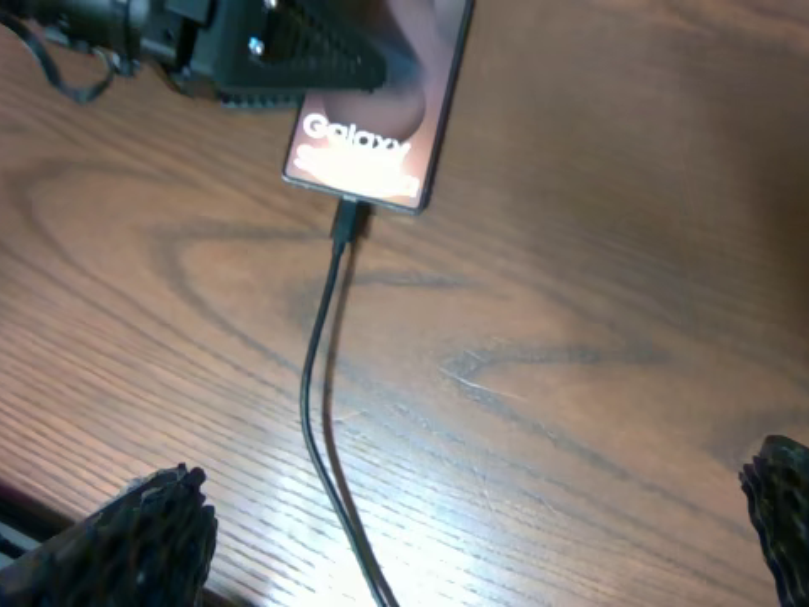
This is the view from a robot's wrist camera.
How far do I need to slide sideways to line up with the phone? Answer in mm. No need to be exact. Use a full sentence.
Answer: I need to move sideways to line up with the phone, and the move is 53 millimeters left.
From the gripper's perspective, how far above or below its aim is the phone? Answer in mm. No need to be exact. Use a full sentence.
Answer: To bring the jaws onto the phone vertically in the wrist view, the gripper should travel 28 millimeters up.
How much approach distance remains between the fingertips and the phone? Answer in mm. No need to be exact. Use a full sentence.
Answer: Ignoring sideways offset, the phone is ahead of the fingertips along the approach axis by 248 millimeters.
